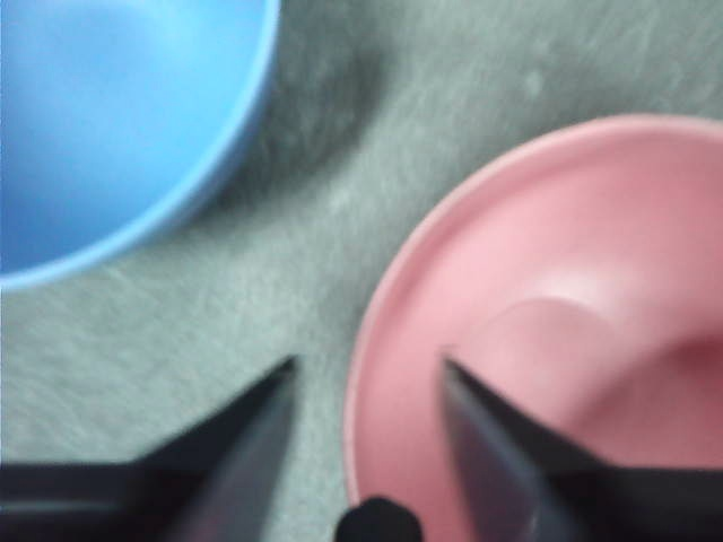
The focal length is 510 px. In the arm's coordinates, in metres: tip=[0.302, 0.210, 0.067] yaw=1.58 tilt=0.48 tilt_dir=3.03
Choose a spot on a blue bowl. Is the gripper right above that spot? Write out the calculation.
Blue bowl: pixel (133, 96)
Going straight down, the gripper lands at: (370, 367)
Gap right in the picture ≈ -0.083 m
Gap up in the picture ≈ 0.093 m
Picture right, in the arm's axes = (cos(yaw), sin(yaw)) = (cos(1.58), sin(1.58)) = (-0.009, 1.000)
Picture up, in the arm's axes = (-sin(yaw), cos(yaw)) = (-1.000, -0.009)
Move = gap right × picture right + gap up × picture up = -0.083 × (-0.009, 1.000) + 0.093 × (-1.000, -0.009) = (-0.092, -0.084) m
Goal = tip + move = (0.302, 0.210) + (-0.092, -0.084) = (0.210, 0.126) m
Length of the move = √((-0.092)² + (-0.084)²) = 0.125 m
Lined up (within 0.02 m)? 0.125 ≥ 0.02, so no
